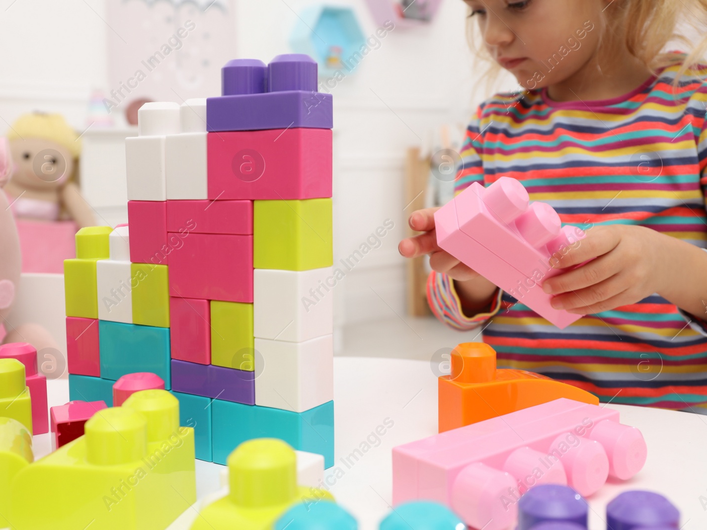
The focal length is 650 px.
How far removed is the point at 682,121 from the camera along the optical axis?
70 centimetres

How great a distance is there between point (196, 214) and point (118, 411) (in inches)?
5.7

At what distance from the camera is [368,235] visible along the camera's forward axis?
2356 millimetres

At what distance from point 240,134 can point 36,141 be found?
113 cm

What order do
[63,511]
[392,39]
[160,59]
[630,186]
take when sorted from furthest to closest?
[392,39], [160,59], [630,186], [63,511]

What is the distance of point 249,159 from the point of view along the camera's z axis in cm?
40

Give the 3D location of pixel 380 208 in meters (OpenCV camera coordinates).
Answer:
(0.10, -0.20, 2.38)

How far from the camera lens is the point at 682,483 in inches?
15.6

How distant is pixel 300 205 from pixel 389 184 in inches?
80.5

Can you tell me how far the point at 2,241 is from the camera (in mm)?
724

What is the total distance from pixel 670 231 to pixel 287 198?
499 mm

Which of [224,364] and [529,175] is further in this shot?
[529,175]

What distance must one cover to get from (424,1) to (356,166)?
0.68m

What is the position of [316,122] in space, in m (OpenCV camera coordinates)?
(-0.02, -0.09, 0.39)

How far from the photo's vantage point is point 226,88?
415mm

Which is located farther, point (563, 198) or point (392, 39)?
point (392, 39)

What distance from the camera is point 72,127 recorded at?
5.07 ft

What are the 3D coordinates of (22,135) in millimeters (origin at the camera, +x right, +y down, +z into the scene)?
(-687, -269, 1348)

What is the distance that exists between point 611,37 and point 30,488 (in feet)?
2.33

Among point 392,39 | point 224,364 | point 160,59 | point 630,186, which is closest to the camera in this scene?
point 224,364

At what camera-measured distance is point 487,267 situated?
46 centimetres

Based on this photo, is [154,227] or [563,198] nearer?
[154,227]

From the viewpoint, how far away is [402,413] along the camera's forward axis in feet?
1.70
